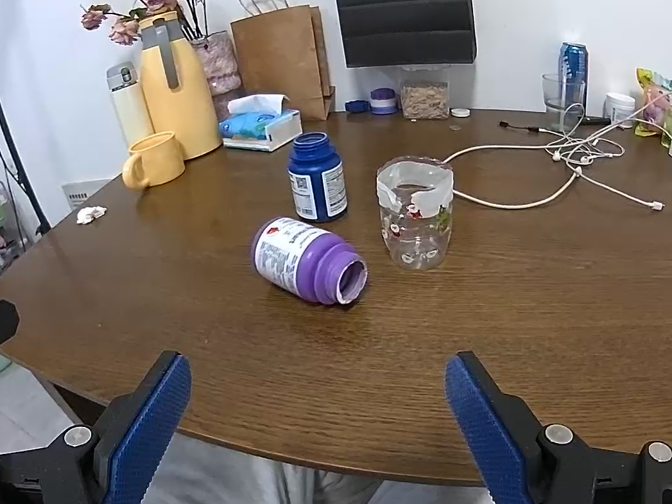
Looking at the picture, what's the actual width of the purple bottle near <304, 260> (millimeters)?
59 millimeters
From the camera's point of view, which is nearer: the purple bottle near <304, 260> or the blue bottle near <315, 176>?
the purple bottle
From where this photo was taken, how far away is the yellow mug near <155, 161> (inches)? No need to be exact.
26 inches
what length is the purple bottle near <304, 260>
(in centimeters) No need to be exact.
11 centimeters
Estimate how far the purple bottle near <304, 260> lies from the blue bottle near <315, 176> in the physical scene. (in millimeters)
144 millimeters
